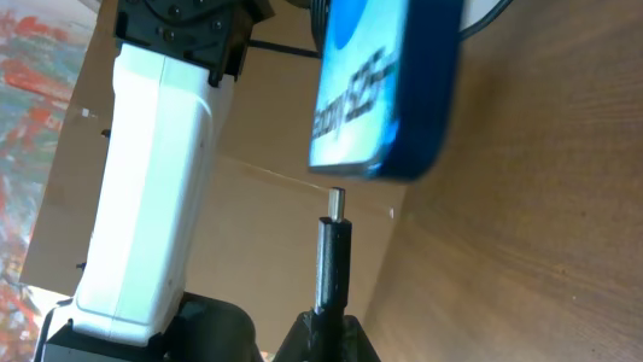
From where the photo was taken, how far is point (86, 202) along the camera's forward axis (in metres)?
0.845

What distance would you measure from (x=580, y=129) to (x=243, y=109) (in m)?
0.688

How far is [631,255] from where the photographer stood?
11.46 inches

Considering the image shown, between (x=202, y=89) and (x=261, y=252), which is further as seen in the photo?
(x=261, y=252)

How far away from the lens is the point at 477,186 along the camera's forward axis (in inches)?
22.40

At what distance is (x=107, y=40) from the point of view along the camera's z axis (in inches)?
32.44

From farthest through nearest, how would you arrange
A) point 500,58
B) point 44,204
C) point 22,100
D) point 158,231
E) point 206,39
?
1. point 22,100
2. point 44,204
3. point 500,58
4. point 158,231
5. point 206,39

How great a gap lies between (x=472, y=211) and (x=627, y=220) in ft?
0.851

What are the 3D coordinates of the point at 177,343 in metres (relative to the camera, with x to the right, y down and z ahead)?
(-0.097, 0.110, 0.266)

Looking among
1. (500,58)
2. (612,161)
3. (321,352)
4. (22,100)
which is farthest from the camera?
(22,100)

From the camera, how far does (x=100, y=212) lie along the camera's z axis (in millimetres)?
238

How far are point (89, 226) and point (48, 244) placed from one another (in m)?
0.098

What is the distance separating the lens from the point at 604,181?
340 millimetres

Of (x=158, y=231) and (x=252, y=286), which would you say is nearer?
(x=158, y=231)

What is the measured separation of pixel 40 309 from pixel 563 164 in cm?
248.2

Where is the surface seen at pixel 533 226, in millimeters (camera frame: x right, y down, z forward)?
(231, 49, 416)

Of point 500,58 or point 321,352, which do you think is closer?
point 321,352

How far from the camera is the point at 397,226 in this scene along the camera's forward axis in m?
0.880

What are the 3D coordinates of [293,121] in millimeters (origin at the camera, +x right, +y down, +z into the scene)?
(-63, -137, 908)

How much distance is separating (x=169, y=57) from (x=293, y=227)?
0.719 meters

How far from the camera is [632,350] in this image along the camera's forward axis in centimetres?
26.7

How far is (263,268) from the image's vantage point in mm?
921

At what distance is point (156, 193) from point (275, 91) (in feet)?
2.301
